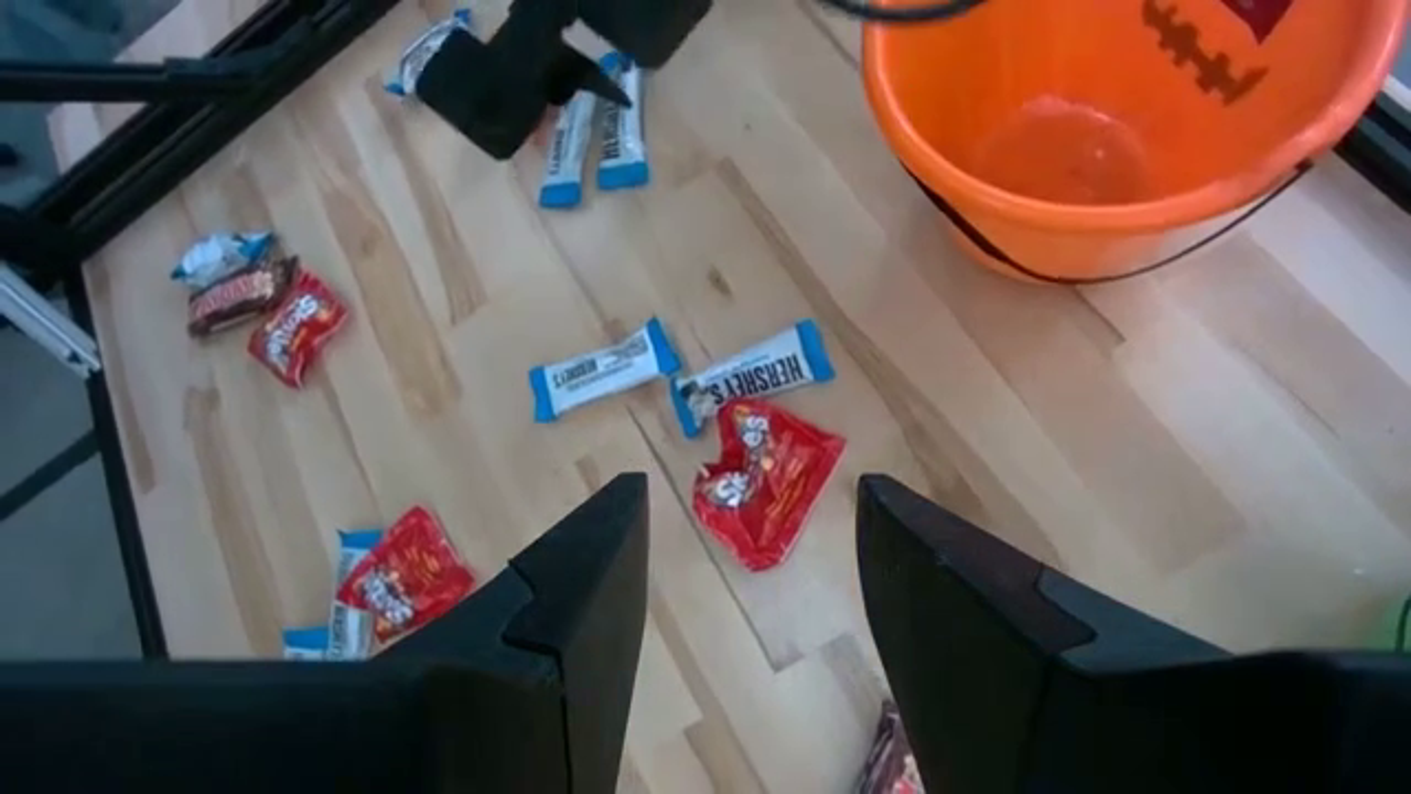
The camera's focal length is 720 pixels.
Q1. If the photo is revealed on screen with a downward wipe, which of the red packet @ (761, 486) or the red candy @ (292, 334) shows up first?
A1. the red candy

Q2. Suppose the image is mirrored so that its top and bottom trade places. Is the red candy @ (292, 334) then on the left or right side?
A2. left

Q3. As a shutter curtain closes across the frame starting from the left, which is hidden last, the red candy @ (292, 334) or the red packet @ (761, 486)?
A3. the red packet

